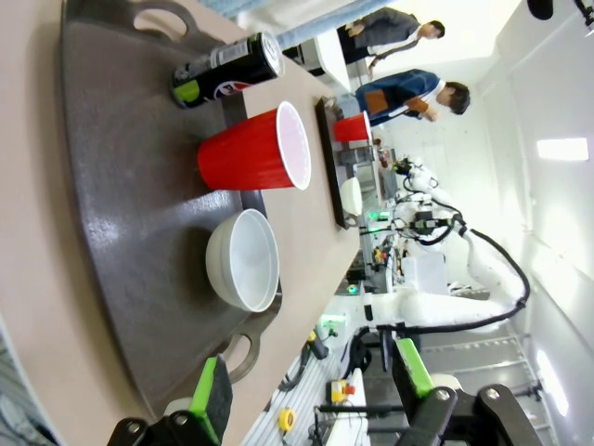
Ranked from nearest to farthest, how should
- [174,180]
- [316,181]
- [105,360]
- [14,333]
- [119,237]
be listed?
[14,333]
[105,360]
[119,237]
[174,180]
[316,181]

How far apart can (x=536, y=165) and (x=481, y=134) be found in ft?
5.321

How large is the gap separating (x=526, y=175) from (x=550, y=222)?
703 millimetres

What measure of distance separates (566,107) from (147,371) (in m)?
3.281

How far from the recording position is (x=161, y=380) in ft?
0.871

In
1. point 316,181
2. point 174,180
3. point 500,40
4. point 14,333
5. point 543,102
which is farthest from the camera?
point 500,40

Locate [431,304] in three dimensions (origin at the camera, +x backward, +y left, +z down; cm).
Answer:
(-105.6, -45.3, 25.6)

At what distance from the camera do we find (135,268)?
0.855 ft

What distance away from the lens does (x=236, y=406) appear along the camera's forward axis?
0.374 m

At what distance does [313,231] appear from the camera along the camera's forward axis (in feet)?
2.476

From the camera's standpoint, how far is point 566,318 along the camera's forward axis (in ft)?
7.940

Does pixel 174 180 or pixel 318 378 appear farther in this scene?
pixel 318 378

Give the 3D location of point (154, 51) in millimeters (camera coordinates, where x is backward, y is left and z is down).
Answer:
(-299, 150, -186)

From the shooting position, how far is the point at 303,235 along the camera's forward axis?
2.253 feet

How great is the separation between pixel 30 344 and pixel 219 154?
0.259m

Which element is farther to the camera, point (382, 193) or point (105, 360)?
point (382, 193)

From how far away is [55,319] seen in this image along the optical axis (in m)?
0.181

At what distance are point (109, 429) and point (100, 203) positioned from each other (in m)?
0.180

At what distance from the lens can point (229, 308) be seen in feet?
1.286

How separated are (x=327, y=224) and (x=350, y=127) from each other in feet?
1.216

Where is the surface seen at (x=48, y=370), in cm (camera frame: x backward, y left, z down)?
(-16.6, 16.5, 9.5)

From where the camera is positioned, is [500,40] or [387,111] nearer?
[387,111]

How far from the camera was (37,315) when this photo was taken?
6.61 inches
